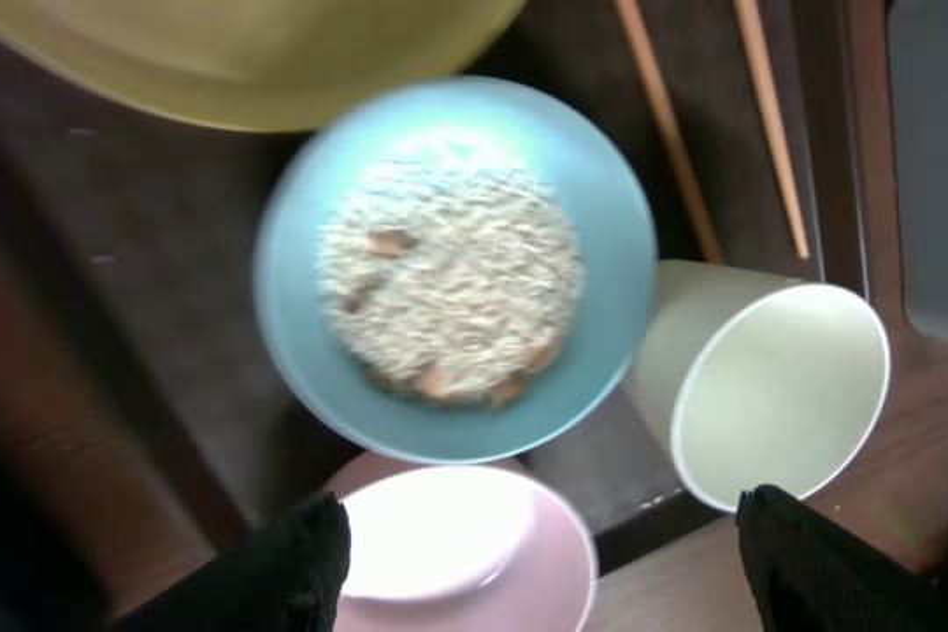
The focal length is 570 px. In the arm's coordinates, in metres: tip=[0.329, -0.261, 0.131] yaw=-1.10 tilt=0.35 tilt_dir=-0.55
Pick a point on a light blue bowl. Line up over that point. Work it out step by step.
Light blue bowl: at (492, 107)
Where the gripper would land: (440, 330)
Error right in the image ~ 0.016 m
Error up in the image ~ 0.071 m
Image right, in the arm's axes = (cos(yaw), sin(yaw)) = (cos(-1.10), sin(-1.10)) = (0.454, -0.891)
Image up, in the arm's axes = (-sin(yaw), cos(yaw)) = (0.891, 0.454)
Move = error right * image right + error up * image up = 0.016 * (0.454, -0.891) + 0.071 * (0.891, 0.454) = (0.071, 0.018) m
Target = tip + move = (0.329, -0.261) + (0.071, 0.018) = (0.400, -0.243) m
Length of the move = sqrt(0.071**2 + 0.018**2) = 0.073 m
Already lined up (within 0.02 m)? 0.073 >= 0.02, so no
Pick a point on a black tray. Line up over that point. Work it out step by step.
Black tray: at (122, 192)
Where the gripper would land: (440, 330)
Error right in the image ~ -0.096 m
Error up in the image ~ 0.047 m
Image right, in the arm's axes = (cos(yaw), sin(yaw)) = (cos(-1.10), sin(-1.10)) = (0.454, -0.891)
Image up, in the arm's axes = (-sin(yaw), cos(yaw)) = (0.891, 0.454)
Move = error right * image right + error up * image up = -0.096 * (0.454, -0.891) + 0.047 * (0.891, 0.454) = (-0.002, 0.107) m
Target = tip + move = (0.329, -0.261) + (-0.002, 0.107) = (0.327, -0.154) m
Length of the move = sqrt((-0.002)**2 + 0.107**2) = 0.107 m
Already lined up (within 0.02 m)? 0.107 >= 0.02, so no
